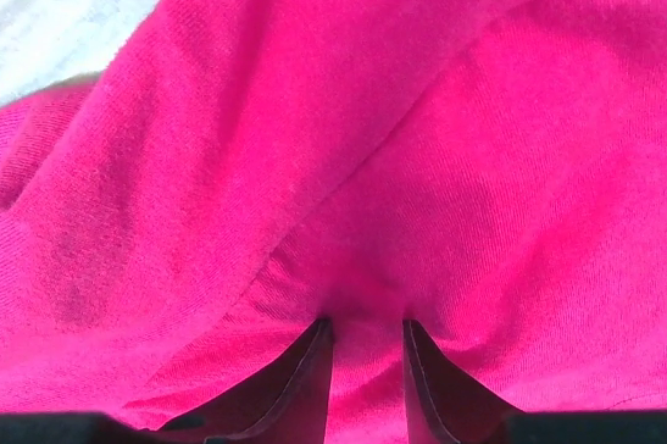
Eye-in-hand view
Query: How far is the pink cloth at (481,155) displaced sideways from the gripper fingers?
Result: Right: 3.0 cm.
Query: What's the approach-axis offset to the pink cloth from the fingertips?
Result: 1.7 cm.
